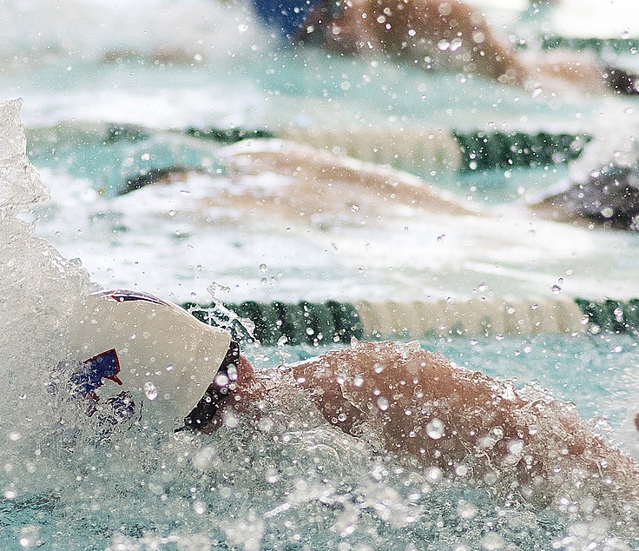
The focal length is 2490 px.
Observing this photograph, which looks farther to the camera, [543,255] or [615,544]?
[543,255]

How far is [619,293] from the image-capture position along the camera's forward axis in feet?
17.0

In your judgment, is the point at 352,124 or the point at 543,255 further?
the point at 352,124

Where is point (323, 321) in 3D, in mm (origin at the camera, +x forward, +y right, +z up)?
(4706, 7, -88)

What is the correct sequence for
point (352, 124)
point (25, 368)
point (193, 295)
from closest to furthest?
point (25, 368) < point (193, 295) < point (352, 124)

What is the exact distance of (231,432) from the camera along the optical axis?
10.6 ft

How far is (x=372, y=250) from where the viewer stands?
5.54 metres

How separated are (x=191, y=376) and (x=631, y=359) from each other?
174 cm

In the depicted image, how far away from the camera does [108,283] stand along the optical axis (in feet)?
16.3

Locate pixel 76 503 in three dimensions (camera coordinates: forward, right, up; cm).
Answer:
(319, -31, -29)

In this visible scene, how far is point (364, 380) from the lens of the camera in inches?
127

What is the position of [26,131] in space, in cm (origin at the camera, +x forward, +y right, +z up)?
(694, -82, 40)

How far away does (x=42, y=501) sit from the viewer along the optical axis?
3191 mm

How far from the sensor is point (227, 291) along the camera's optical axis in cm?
497

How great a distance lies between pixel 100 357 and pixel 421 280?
87.8 inches

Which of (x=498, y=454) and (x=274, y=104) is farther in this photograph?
(x=274, y=104)

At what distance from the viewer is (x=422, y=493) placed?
128 inches

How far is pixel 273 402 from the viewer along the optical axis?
3232mm

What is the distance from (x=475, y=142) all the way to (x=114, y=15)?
11.0 feet

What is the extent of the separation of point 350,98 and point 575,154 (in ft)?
4.34

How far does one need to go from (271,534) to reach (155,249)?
2.37 m

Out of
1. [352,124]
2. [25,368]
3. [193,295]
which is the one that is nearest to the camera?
[25,368]

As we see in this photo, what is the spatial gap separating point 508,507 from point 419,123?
4.67 meters
